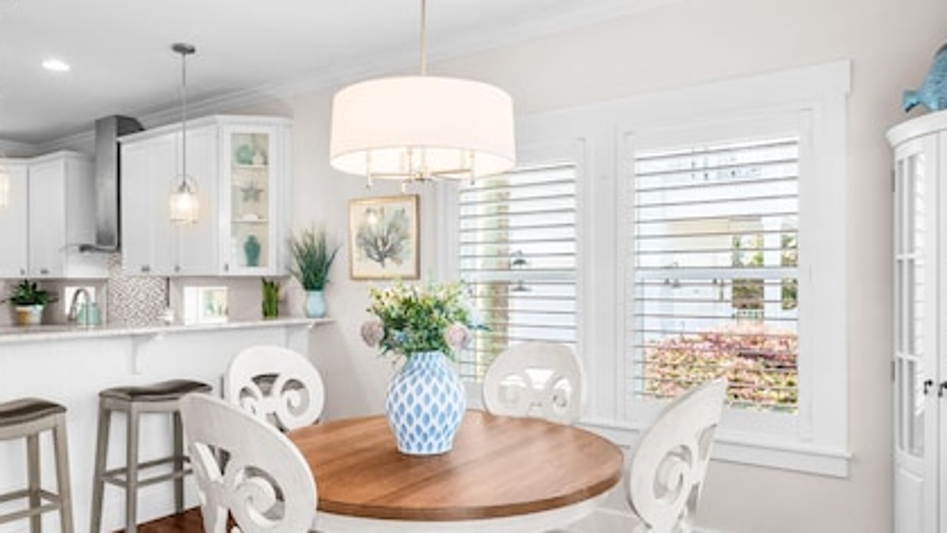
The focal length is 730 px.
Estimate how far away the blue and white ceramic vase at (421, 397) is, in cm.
217.6
